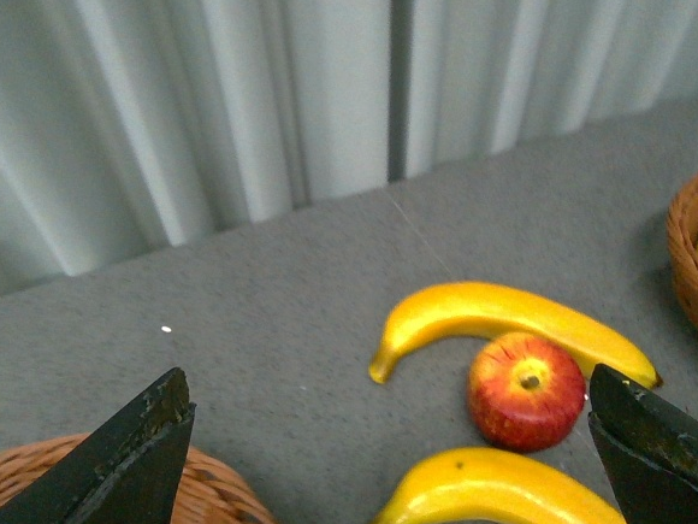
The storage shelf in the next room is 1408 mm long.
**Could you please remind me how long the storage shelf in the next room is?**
It is 1408 mm long.

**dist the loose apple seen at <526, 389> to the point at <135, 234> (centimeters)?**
39.3 cm

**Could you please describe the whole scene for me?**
Two yellow bananas and a red apple lie on a grey surface, with pale pleated curtains behind them. Parts of two brown wicker baskets show at the lower left and right edges. The dark tips of a gripper reach in from both sides at the bottom.

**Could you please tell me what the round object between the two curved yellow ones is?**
It is a red apple with some yellow colouring.

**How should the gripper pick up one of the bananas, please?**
Please grip it gently across its middle so that it stays balanced and isn't squashed.

